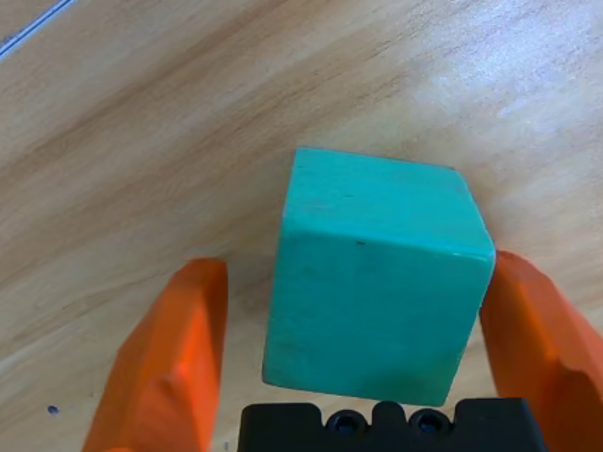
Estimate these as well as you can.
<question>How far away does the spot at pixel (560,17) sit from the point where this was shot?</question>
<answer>Roughly 118 mm.</answer>
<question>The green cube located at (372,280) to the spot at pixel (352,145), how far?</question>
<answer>They're about 42 mm apart.</answer>
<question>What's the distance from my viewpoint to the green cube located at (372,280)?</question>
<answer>Roughly 104 mm.</answer>
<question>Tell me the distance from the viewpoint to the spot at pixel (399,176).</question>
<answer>Approximately 124 mm.</answer>
